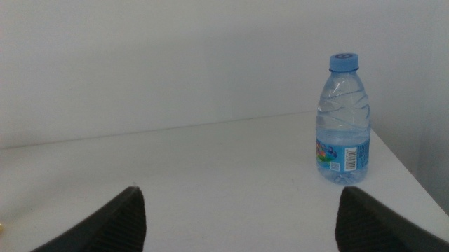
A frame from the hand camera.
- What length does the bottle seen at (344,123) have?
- close to 6.5 inches
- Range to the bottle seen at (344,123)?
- It's 14.9 inches away.
